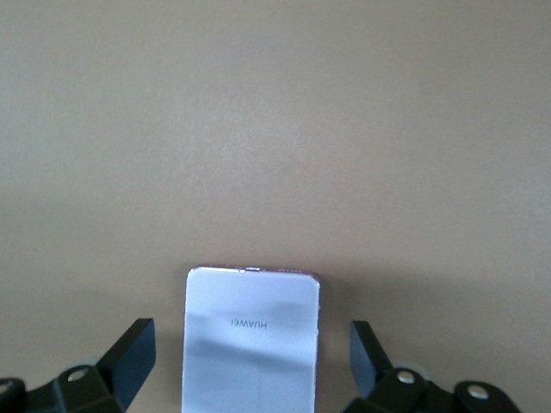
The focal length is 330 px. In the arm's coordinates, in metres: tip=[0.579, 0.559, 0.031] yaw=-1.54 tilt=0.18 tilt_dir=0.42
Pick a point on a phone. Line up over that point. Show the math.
Phone: at (251, 316)
Where the gripper would land: (259, 318)
Gap right in the image ~ -0.004 m
Gap up in the image ~ 0.001 m
Image right, in the arm's axes = (cos(yaw), sin(yaw)) = (cos(-1.54), sin(-1.54)) = (0.031, -1.000)
Image up, in the arm's axes = (-sin(yaw), cos(yaw)) = (1.000, 0.031)
Move = gap right * image right + gap up * image up = -0.004 * (0.031, -1.000) + 0.001 * (1.000, 0.031) = (0.001, 0.004) m
Goal = tip + move = (0.579, 0.559) + (0.001, 0.004) = (0.580, 0.563) m
Distance to move = sqrt(0.001**2 + 0.004**2) = 0.004 m
Lined up before the move (within 0.02 m)? 0.004 < 0.02, so yes
